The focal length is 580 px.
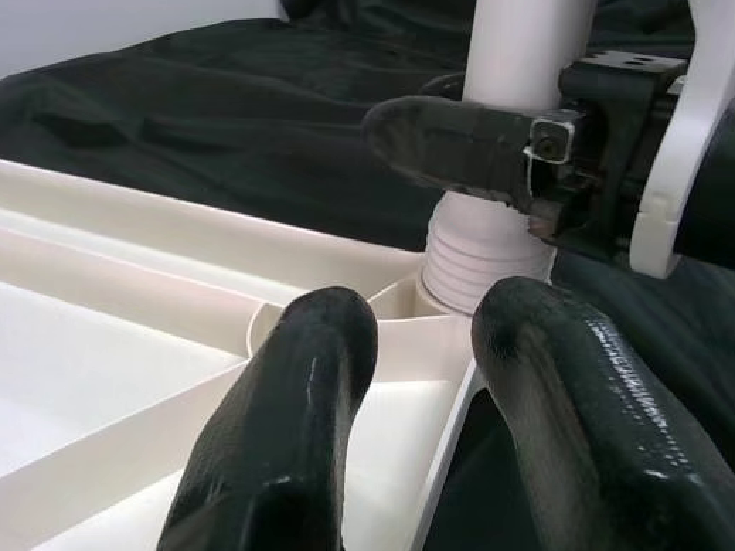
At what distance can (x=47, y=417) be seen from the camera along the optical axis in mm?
221

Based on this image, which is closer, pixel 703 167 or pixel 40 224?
pixel 703 167

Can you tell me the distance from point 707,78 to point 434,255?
11.3cm

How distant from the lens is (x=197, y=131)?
0.46 metres

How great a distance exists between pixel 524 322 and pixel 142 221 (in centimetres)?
26.1

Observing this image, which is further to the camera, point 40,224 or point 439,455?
point 40,224

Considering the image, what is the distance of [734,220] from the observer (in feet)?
0.47

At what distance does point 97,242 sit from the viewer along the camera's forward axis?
1.029ft

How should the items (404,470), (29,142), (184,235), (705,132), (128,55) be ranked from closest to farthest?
(705,132)
(404,470)
(184,235)
(29,142)
(128,55)

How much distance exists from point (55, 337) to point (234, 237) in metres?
0.09

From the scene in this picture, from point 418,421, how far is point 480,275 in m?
0.06

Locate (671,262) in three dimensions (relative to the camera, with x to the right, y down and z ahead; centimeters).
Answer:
(8.6, -0.4, 16.2)

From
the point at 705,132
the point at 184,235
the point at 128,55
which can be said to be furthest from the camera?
the point at 128,55

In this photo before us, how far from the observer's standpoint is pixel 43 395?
0.23 metres

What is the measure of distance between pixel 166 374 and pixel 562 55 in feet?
0.62

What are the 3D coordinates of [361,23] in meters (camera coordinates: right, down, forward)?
(-0.007, -0.336, 0.769)

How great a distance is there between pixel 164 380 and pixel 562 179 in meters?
0.17

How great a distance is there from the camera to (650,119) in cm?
15.0

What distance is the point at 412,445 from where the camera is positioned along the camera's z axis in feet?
0.67

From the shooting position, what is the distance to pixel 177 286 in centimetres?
24.6

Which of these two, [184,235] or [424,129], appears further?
[184,235]

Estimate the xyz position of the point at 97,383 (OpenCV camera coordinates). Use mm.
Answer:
(-110, 44, 235)

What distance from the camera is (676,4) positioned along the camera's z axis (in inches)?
5.36
